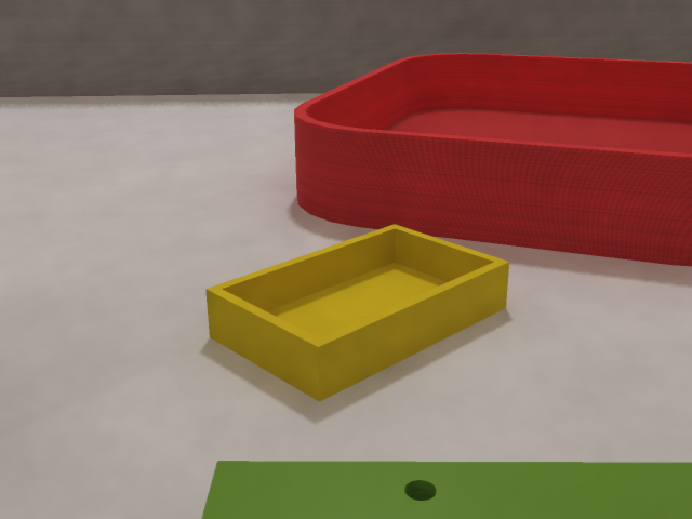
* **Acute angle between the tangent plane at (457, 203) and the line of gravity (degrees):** 0°
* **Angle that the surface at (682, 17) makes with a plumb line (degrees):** 0°
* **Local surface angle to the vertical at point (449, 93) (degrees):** 0°
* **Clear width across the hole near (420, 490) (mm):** 10mm
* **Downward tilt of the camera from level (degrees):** 22°
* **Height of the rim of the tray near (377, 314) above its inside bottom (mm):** 22mm
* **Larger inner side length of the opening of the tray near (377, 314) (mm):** 125mm
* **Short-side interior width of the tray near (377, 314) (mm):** 73mm
